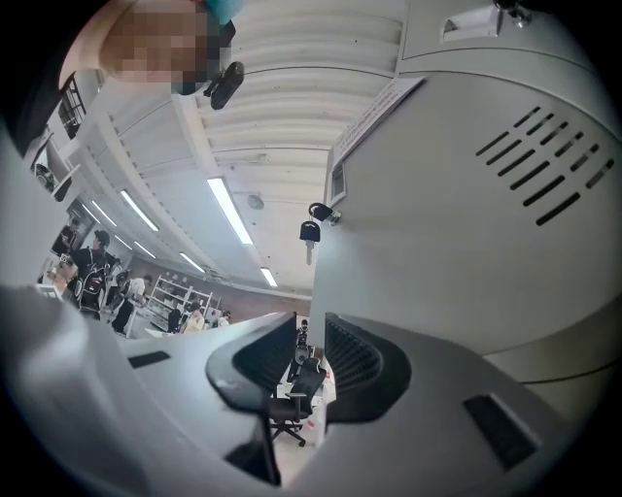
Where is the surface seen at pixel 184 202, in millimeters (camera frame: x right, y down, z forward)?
(-2259, -737, 2107)

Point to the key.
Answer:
(309, 233)

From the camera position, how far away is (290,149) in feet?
4.376

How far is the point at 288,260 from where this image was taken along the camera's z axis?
3309 millimetres

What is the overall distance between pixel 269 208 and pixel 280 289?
3.376m

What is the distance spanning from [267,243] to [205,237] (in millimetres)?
1585

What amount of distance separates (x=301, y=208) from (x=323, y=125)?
1066mm

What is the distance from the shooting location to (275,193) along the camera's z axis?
1.813m

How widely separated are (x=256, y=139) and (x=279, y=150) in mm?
269

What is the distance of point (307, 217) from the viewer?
6.958 ft

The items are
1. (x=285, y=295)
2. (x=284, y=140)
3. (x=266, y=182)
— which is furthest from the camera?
(x=285, y=295)

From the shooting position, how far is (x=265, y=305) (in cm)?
448.5

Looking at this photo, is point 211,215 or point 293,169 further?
point 211,215

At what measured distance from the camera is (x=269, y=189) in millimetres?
1772

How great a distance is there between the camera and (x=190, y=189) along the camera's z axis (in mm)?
1866

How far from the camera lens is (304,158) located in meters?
1.399

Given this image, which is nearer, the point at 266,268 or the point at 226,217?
the point at 226,217

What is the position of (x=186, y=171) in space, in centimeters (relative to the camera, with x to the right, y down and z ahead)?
(-175.9, -102.4, 158.9)
